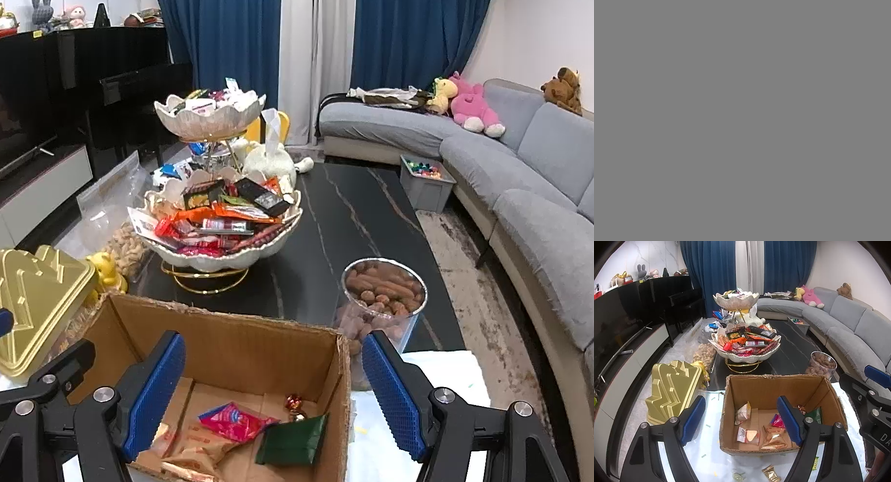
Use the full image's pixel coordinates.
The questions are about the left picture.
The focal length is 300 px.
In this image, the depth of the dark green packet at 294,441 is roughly 23.9cm.
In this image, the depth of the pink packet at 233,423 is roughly 26.4cm.
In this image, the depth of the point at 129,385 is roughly 7.7cm.
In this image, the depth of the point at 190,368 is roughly 30.8cm.
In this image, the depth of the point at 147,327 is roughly 27.2cm.
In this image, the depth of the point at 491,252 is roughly 128.2cm.
